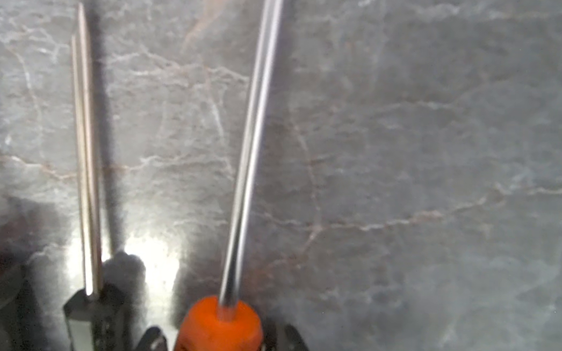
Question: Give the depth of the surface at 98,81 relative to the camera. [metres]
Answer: 0.08

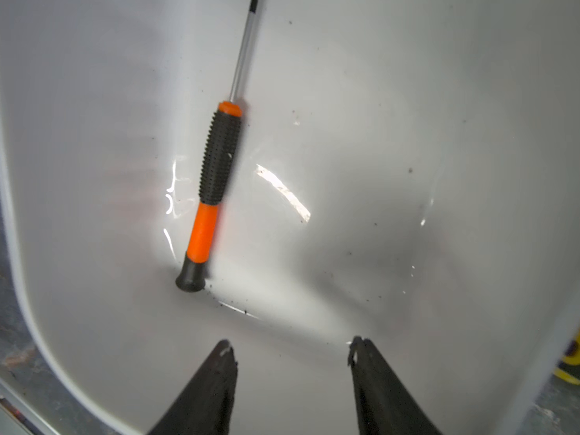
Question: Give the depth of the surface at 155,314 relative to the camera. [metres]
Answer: 0.14

